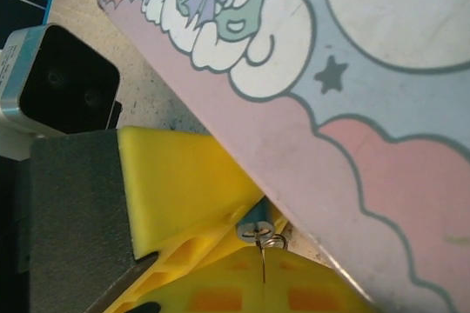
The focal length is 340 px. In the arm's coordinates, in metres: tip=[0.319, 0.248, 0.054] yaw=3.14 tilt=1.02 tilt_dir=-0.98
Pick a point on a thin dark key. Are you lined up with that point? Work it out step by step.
Thin dark key: pixel (262, 250)
Going straight down, the gripper lands at: (264, 265)
Error right in the picture ≈ 0.004 m
Error up in the picture ≈ 0.004 m
Picture right, in the arm's axes = (cos(yaw), sin(yaw)) = (cos(3.14), sin(3.14)) = (-1.000, 0.002)
Picture up, in the arm's axes = (-sin(yaw), cos(yaw)) = (-0.002, -1.000)
Move = error right * picture right + error up * picture up = 0.004 * (-1.000, 0.002) + 0.004 * (-0.002, -1.000) = (-0.004, -0.004) m
Goal = tip + move = (0.319, 0.248) + (-0.004, -0.004) = (0.315, 0.244) m
Distance to move = sqrt((-0.004)^2 + (-0.004)^2) = 0.006 m
Lined up (within 0.02 m)? 0.006 < 0.02, so yes
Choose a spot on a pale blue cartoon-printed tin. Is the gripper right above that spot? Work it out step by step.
Pale blue cartoon-printed tin: pixel (398, 57)
Going straight down, the gripper lands at: (264, 265)
Error right in the picture ≈ 0.053 m
Error up in the picture ≈ 0.029 m
Picture right, in the arm's axes = (cos(yaw), sin(yaw)) = (cos(3.14), sin(3.14)) = (-1.000, 0.002)
Picture up, in the arm's axes = (-sin(yaw), cos(yaw)) = (-0.002, -1.000)
Move = error right * picture right + error up * picture up = 0.053 * (-1.000, 0.002) + 0.029 * (-0.002, -1.000) = (-0.053, -0.029) m
Goal = tip + move = (0.319, 0.248) + (-0.053, -0.029) = (0.266, 0.219) m
Distance to move = sqrt((-0.053)^2 + (-0.029)^2) = 0.060 m
Lined up (within 0.02 m)? 0.060 >= 0.02, so no
